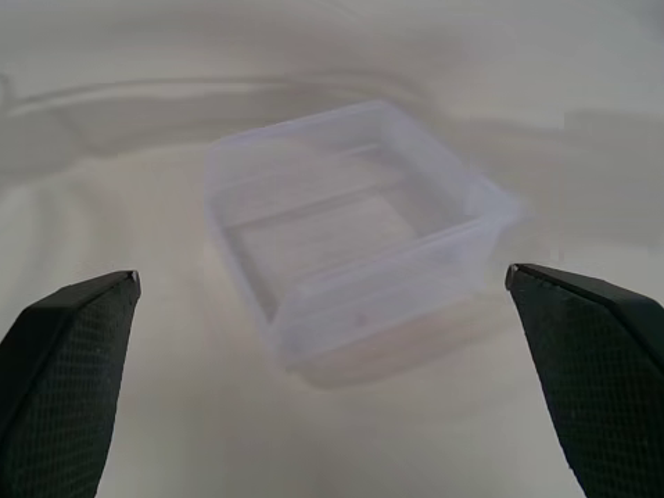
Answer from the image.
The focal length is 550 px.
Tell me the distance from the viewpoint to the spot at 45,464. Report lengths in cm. Approx. 6.1 cm.
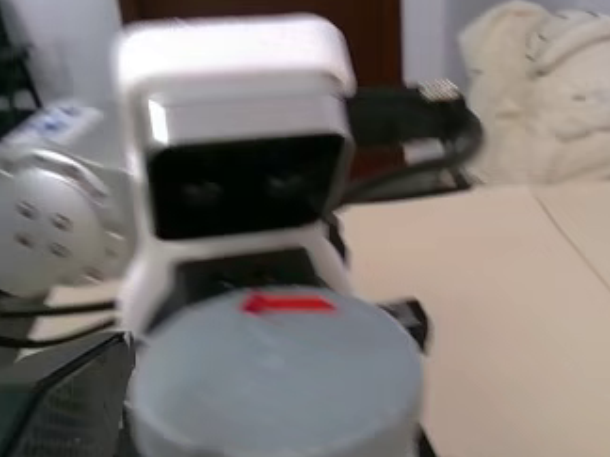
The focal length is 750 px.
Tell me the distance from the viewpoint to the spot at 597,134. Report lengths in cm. Approx. 103.2 cm.
